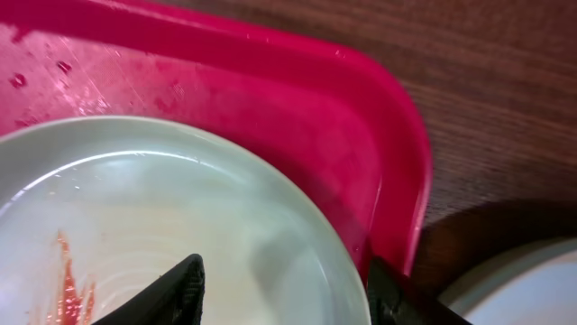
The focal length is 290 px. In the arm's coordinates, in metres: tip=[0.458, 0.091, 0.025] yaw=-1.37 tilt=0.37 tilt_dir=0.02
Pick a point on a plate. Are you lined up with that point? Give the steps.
Plate: at (132, 192)
Spot straight below the gripper: (281, 240)
Error right in the picture: about -0.061 m
Error up in the picture: about 0.020 m
Picture right, in the arm's axes = (cos(yaw), sin(yaw)) = (cos(-1.37), sin(-1.37)) = (0.199, -0.980)
Picture up, in the arm's axes = (-sin(yaw), cos(yaw)) = (0.980, 0.199)
Move = error right * picture right + error up * picture up = -0.061 * (0.199, -0.980) + 0.020 * (0.980, 0.199) = (0.007, 0.064) m
Goal = tip + move = (0.458, 0.091) + (0.007, 0.064) = (0.465, 0.155) m
Length of the move = sqrt(0.007^2 + 0.064^2) = 0.064 m
Lined up (within 0.02 m)? 0.064 >= 0.02, so no
